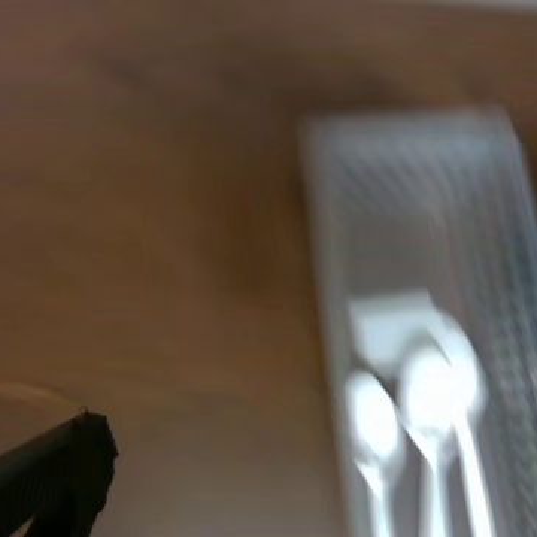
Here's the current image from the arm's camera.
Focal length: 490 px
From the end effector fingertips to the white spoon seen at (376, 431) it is 9.6 in.
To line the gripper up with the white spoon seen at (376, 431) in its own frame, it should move 1.1 in right and 6.6 in down.
